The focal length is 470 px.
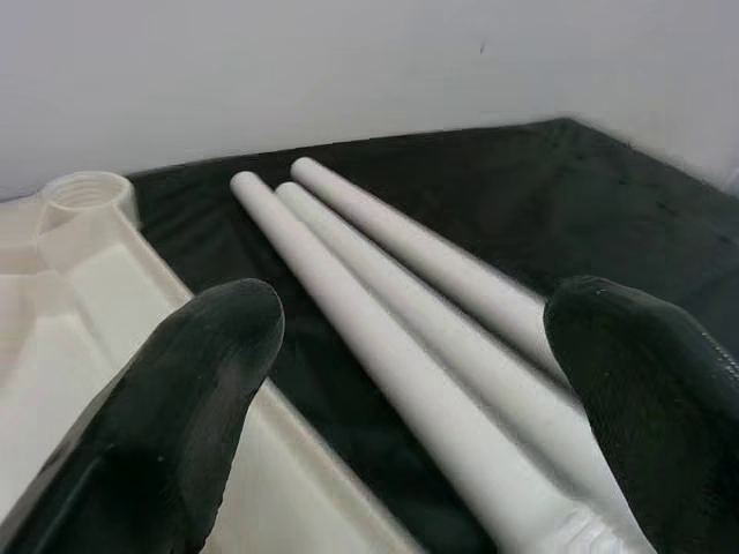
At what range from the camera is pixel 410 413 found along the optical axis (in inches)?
9.43

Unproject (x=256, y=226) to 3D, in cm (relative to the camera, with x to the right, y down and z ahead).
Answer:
(-9.3, -4.0, 36.9)

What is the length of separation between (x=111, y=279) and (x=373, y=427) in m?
0.17

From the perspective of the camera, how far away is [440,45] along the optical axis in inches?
20.38

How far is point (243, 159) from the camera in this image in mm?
442

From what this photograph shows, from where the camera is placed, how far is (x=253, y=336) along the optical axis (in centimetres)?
8.3

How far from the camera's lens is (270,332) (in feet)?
0.30

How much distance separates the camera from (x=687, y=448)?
6.2 cm

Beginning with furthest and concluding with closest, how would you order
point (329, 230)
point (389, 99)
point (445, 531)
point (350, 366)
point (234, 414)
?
1. point (389, 99)
2. point (329, 230)
3. point (350, 366)
4. point (445, 531)
5. point (234, 414)

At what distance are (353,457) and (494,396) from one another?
82 millimetres

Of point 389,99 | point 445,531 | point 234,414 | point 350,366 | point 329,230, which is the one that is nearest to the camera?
point 234,414

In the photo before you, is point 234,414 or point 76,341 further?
point 76,341

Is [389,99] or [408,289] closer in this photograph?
[408,289]

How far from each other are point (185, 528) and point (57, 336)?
22.5 centimetres

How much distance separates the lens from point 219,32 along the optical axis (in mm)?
380

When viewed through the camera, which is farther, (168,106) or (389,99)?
(389,99)

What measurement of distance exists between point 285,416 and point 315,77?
13.69 inches

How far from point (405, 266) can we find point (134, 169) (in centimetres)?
24.8

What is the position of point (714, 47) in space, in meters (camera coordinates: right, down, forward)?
(0.604, -0.412, 0.834)

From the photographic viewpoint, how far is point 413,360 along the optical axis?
256 mm

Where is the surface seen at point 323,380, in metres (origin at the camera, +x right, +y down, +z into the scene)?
(-0.029, 0.057, 0.260)

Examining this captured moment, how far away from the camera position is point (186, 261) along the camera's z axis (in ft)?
1.06

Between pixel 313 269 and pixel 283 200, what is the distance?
0.10 meters
